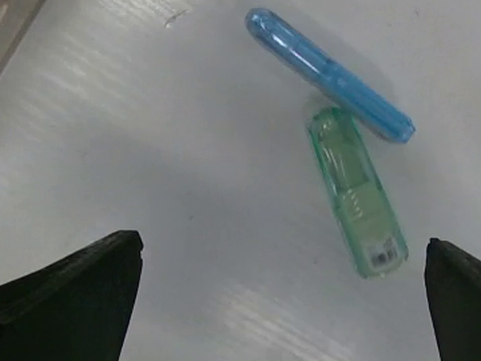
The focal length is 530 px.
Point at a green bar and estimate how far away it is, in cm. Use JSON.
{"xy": [357, 191], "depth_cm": 24.0}
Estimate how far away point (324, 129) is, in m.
0.233
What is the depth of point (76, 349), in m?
0.109
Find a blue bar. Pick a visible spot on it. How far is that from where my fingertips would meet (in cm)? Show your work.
Where the fingertips would meet: pixel (279, 248), depth ≈ 14.9 cm
Blue bar: pixel (328, 75), depth ≈ 21.5 cm
Ahead = object depth − fingertip depth = 21.5 − 14.9 = 6.6 cm
Right of the fingertips ≈ 1.7 cm
Down from the fingertips ≈ -6.3 cm
Total distance = √(ahead² + right² + down²) = √(6.6² + 1.7² + (-6.3)²) = 9.3 cm
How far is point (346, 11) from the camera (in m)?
0.229
